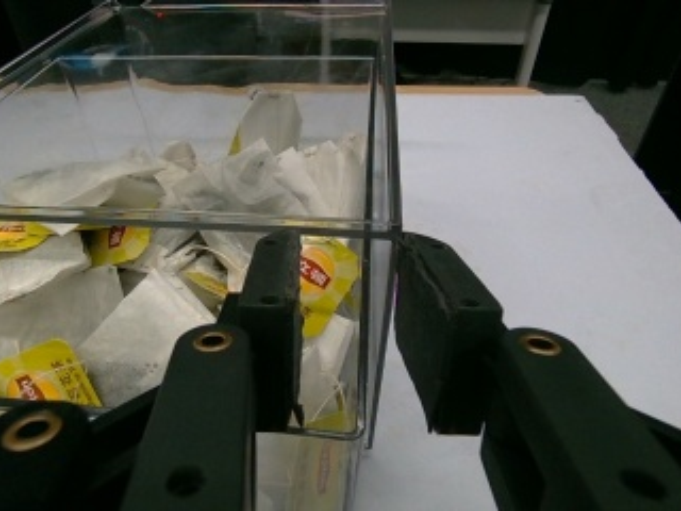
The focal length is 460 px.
Question: At what distance from the camera does the spot at x=499, y=71 appear? Roughly is fine. Reply in plain English.
Answer: From the viewpoint of this photo, the spot at x=499, y=71 is 76 inches away.

Question: From where this photo was taken, how far away is the spot at x=94, y=52? Roughly is fine. Reply in plain English.
Answer: The camera's distance to the spot at x=94, y=52 comes out to 9 inches.

Question: Estimate depth: the spot at x=86, y=67. Roughly is fine. Reply in plain English.
Answer: Looking through the camera, the spot at x=86, y=67 is about 8 inches away.

Question: Which is the far one, the spot at x=137, y=62 or the spot at x=656, y=177? Reply in plain English.
Answer: Comparing the spot at x=137, y=62 with the spot at x=656, y=177, the object at greater depth is the spot at x=656, y=177.

Question: What's the spatial distance between the spot at x=503, y=245 and the spot at x=94, y=52? Roughly is fine. Reply in plain English.
Answer: Taking depth into account, the spot at x=503, y=245 and the spot at x=94, y=52 are 9 inches apart.

Question: Length of the straight line joining the spot at x=137, y=62 and the spot at x=656, y=177? Roughly is fine. Reply in plain English.
Answer: The estimated distance from the spot at x=656, y=177 to the spot at x=137, y=62 is 54 inches.

Question: Please tell me the depth of the spot at x=503, y=245 as seen from the camera. Roughly is fine. Reply in plain English.
Answer: The estimated depth of the spot at x=503, y=245 from the camera is 10 inches.

